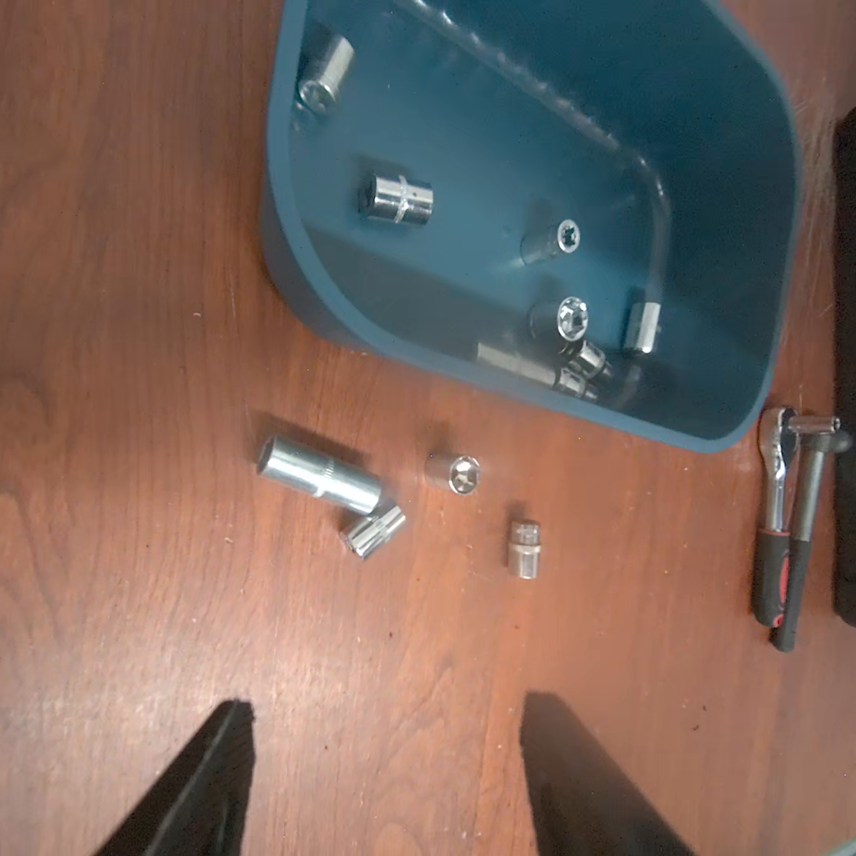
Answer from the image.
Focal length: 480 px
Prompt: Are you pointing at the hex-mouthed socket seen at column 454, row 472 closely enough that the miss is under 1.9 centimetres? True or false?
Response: false

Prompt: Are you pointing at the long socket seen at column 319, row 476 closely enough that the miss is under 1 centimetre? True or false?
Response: false

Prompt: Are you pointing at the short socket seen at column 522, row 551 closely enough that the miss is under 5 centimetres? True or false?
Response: false

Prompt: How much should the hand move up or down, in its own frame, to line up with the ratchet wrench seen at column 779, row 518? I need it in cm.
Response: 12.3 centimetres down

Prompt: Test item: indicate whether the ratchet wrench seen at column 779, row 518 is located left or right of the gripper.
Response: right

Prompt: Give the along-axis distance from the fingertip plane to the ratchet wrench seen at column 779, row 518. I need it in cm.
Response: 22.6 centimetres

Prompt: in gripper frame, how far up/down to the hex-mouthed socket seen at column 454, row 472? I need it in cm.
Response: 2.3 centimetres down

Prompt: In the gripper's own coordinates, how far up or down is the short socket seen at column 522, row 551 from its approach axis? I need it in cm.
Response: 6.9 centimetres down

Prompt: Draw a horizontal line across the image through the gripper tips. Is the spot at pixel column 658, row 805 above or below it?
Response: below

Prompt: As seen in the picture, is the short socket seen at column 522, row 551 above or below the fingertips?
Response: above

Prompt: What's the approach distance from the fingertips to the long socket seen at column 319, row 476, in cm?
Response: 9.6 centimetres

